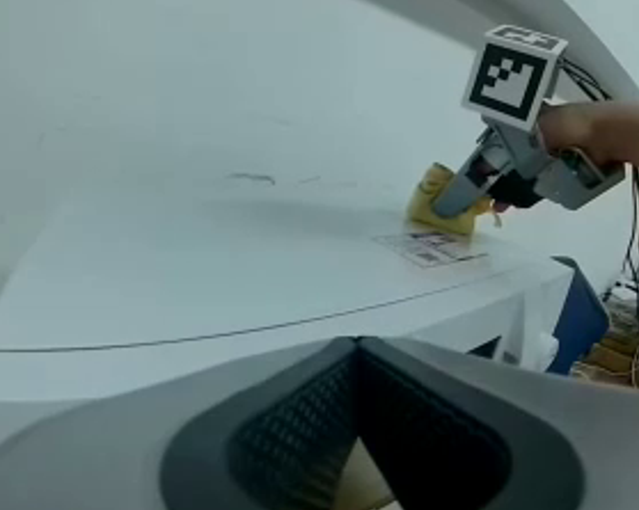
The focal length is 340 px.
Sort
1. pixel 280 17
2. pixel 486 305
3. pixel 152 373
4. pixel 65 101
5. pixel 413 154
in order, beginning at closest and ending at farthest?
pixel 152 373 < pixel 486 305 < pixel 65 101 < pixel 280 17 < pixel 413 154

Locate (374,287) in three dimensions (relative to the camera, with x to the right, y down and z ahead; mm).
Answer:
(36, 22, 230)

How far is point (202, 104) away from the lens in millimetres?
468

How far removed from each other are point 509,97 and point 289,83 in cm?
38.7

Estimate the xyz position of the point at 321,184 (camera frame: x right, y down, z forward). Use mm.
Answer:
(4, -127, 614)

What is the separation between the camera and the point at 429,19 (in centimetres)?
59.3

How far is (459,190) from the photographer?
312 mm

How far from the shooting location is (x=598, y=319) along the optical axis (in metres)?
0.923

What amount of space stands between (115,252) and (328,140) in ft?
1.500

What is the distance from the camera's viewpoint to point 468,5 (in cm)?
62.8

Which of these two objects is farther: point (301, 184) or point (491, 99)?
point (301, 184)

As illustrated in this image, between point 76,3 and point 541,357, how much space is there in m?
0.682

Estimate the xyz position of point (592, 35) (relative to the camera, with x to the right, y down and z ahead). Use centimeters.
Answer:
(79.7, -60.2, 69.1)

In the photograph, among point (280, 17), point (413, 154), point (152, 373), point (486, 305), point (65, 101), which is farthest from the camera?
point (413, 154)

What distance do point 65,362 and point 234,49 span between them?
1.595 feet

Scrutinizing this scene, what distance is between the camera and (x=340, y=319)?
188 millimetres

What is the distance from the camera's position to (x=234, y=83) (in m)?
0.477

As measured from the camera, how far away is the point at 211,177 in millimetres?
516

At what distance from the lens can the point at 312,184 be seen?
60.6 centimetres

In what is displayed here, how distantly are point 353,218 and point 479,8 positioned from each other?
70.6 cm

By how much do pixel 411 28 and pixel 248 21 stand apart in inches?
13.53

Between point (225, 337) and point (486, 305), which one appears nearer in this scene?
point (225, 337)

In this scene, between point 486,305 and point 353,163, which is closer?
point 486,305
